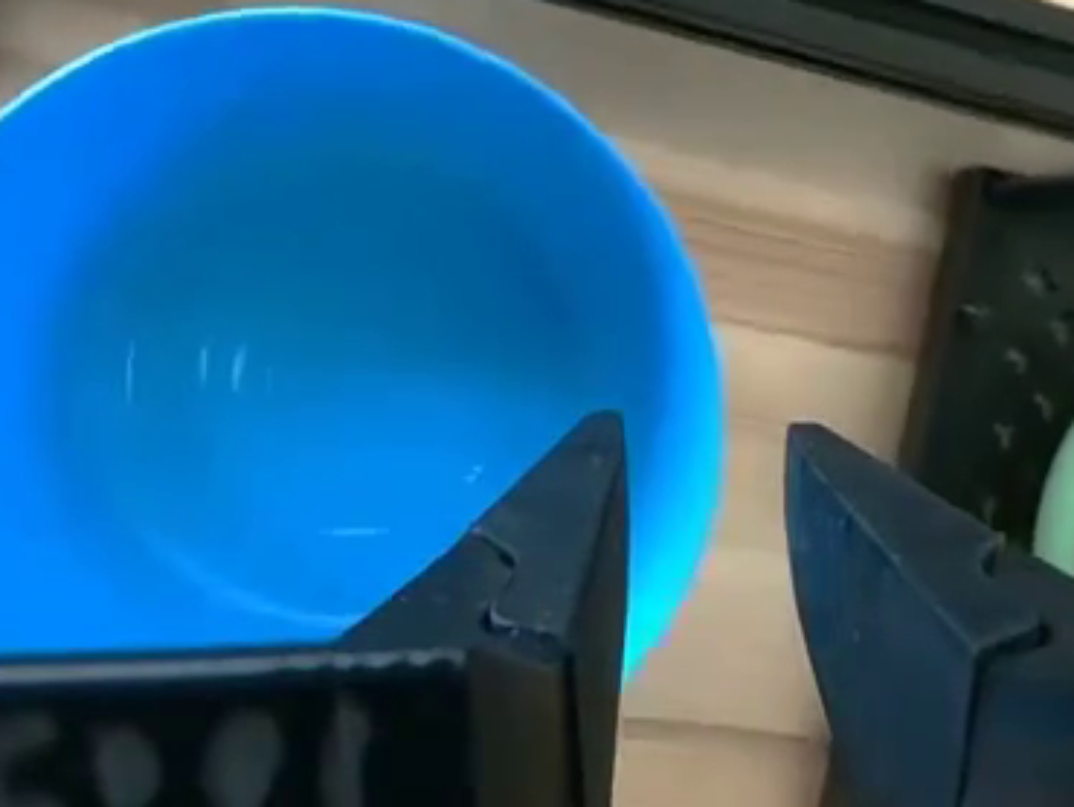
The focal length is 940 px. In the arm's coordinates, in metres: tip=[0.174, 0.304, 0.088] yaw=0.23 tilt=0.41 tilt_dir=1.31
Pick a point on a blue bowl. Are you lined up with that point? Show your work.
Blue bowl: pixel (277, 346)
Where the gripper would land: (646, 420)
Error right in the picture ≈ -0.061 m
Error up in the picture ≈ 0.011 m
Picture right, in the arm's axes = (cos(yaw), sin(yaw)) = (cos(0.23), sin(0.23)) = (0.974, 0.228)
Picture up, in the arm's axes = (-sin(yaw), cos(yaw)) = (-0.228, 0.974)
Move = error right × picture right + error up × picture up = -0.061 × (0.974, 0.228) + 0.011 × (-0.228, 0.974) = (-0.062, -0.003) m
Target = tip + move = (0.174, 0.304) + (-0.062, -0.003) = (0.112, 0.301) m
Length of the move = √((-0.062)² + (-0.003)²) = 0.062 m
Lined up (within 0.02 m)? 0.062 ≥ 0.02, so no
